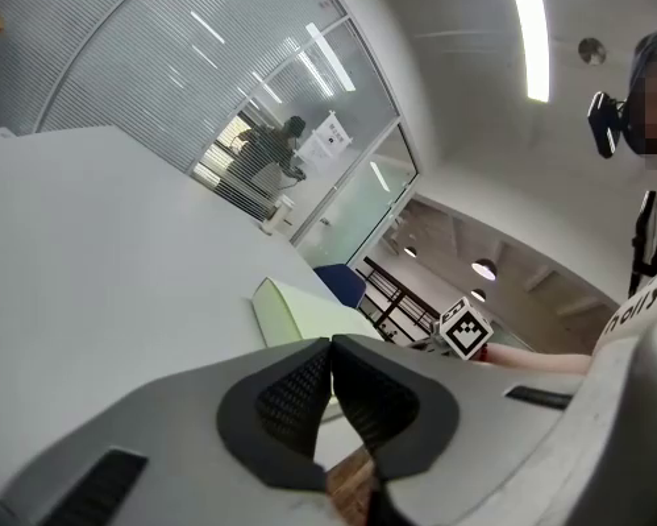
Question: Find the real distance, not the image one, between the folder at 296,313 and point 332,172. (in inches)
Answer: Around 63.2 in.

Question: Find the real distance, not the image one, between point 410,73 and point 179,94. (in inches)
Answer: Around 80.8 in.

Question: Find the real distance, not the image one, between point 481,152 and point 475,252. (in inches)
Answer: Around 137.6 in.

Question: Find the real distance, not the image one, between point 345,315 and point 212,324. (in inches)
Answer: Around 13.4 in.

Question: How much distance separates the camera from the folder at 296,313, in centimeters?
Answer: Around 33.3 cm.

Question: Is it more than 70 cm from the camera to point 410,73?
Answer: Yep.

